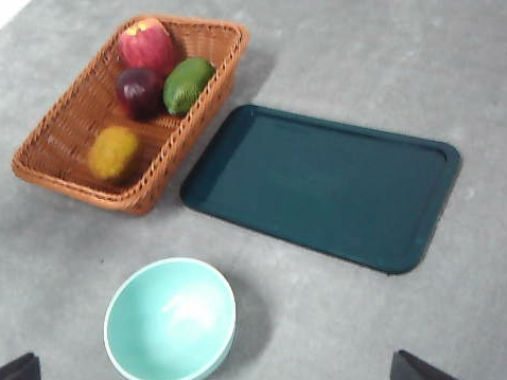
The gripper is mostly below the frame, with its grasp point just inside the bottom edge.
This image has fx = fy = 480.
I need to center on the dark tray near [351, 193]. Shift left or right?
Right, that's it.
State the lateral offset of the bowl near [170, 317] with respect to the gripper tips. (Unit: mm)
Best guess: 45 mm to the left.
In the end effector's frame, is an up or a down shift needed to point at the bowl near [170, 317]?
Move down.
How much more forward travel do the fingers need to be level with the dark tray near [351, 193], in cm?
About 38.1 cm.
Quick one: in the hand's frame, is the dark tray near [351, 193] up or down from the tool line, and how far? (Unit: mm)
It's 50 mm down.
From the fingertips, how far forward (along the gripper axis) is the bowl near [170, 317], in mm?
About 314 mm along the axis.
